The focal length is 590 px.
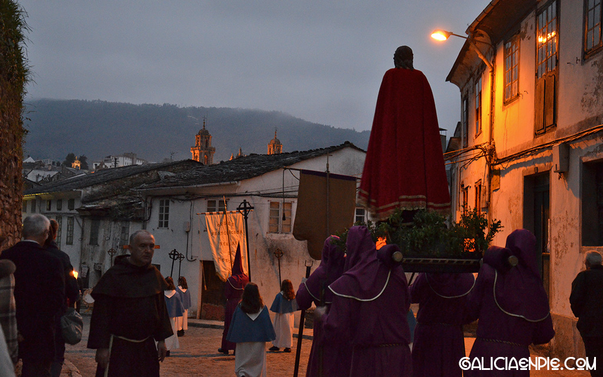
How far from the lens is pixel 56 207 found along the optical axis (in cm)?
4041

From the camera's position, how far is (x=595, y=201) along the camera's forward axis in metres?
10.3

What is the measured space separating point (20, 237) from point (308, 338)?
35.5 ft

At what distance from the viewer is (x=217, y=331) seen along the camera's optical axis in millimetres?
21719

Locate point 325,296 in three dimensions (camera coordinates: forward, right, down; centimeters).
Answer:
(655, 27, 120)

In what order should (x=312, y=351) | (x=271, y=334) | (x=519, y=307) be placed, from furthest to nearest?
1. (x=271, y=334)
2. (x=312, y=351)
3. (x=519, y=307)

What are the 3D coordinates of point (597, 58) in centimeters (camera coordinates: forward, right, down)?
(996, 504, -221)

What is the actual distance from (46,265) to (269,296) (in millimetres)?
21177

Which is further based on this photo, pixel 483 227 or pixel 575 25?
pixel 575 25

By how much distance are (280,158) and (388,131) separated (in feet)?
87.2

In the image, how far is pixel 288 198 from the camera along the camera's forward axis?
27.2 m

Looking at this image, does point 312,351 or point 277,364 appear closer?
point 312,351

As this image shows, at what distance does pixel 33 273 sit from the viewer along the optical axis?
559 cm

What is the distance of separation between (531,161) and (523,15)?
141 inches

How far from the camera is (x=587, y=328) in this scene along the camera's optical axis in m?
7.39

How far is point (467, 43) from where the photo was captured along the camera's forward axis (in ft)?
56.3

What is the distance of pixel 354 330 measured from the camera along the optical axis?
191 inches

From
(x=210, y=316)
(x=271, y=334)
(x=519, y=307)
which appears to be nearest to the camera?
(x=519, y=307)

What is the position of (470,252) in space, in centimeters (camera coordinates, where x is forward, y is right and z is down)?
(549, 158, 60)

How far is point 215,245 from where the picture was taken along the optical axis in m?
24.8

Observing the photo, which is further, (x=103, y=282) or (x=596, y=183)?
(x=596, y=183)

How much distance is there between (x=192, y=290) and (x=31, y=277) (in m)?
23.1

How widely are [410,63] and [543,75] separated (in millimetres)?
7238
